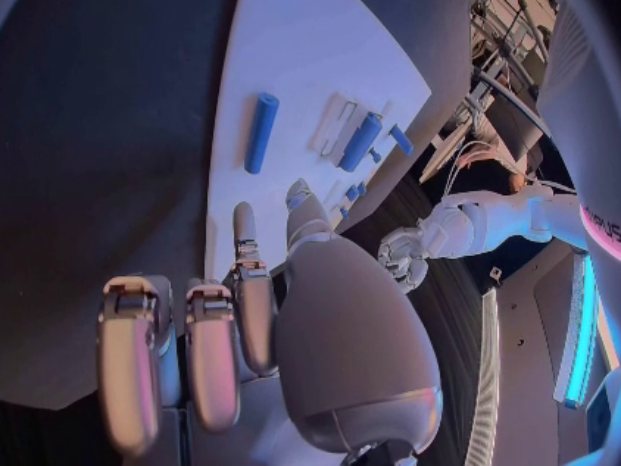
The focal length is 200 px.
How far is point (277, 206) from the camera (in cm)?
24.7
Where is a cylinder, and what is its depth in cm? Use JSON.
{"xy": [262, 133], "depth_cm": 12.2}
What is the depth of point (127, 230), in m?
0.120
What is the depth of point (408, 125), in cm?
31.4
